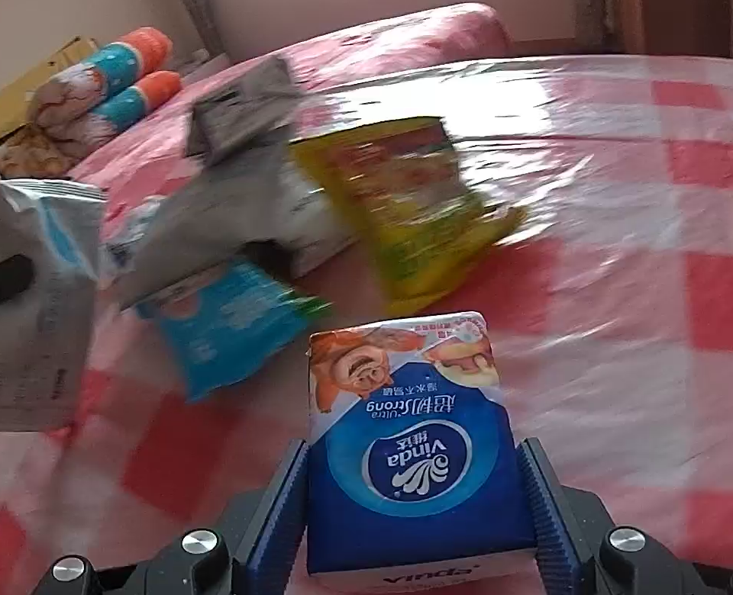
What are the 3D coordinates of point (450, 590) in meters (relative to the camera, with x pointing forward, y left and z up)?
(0.117, -0.023, -0.086)

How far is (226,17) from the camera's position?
2.603m

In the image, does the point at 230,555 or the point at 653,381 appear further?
the point at 653,381

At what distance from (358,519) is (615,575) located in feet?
0.177

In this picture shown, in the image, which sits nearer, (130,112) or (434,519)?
(434,519)

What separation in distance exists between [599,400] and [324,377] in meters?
0.093

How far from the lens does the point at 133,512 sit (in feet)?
0.581

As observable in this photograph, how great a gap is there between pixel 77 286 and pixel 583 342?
0.234m

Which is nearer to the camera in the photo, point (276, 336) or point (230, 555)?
point (230, 555)

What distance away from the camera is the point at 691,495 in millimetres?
107

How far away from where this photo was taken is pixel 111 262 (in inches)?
12.92

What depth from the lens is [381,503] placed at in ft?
0.309

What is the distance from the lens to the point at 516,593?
0.358ft

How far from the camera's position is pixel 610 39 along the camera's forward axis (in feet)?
6.238

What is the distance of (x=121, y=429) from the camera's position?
0.713 ft

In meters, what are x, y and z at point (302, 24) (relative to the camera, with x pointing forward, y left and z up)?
(2.526, 0.432, 1.679)

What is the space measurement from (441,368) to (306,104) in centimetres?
43.4

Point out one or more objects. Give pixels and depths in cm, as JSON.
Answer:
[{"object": "grey torn packet", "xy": [234, 187], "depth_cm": 22.5}, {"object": "yellow snack bag", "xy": [410, 210], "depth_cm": 21.1}, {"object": "blue tissue pack", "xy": [418, 439], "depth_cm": 10.3}, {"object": "blue-green packet", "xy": [234, 324], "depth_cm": 20.1}]
